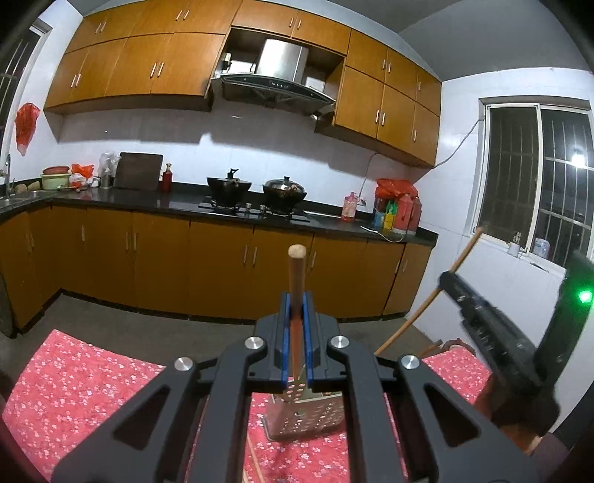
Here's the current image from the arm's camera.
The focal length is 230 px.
Estimate, in the real 3D scene, the distance from the perforated utensil holder at <312, 415> to the upright wooden chopstick at <296, 268>. (in meters) Roughly is fine.
=> 0.28 m
How distant is the spot at pixel <104, 220> from the spot at pixel <281, 103>? (in meters) Roughly is fine.
=> 1.48 m
camera distance: the upright wooden chopstick at <296, 268> less than the perforated utensil holder at <312, 415>?
=> yes
Depth comparison between the spot at pixel <104, 220> and the spot at pixel <281, 103>: which is farther?
=> the spot at pixel <281, 103>
From this vantage point, how far off is the spot at pixel <351, 145>? (in meters) Roughly is fine.
=> 1.91 m
For this image, determine the depth of the spot at pixel <345, 121>. (in meters) Roughly is fine.
=> 1.48 m
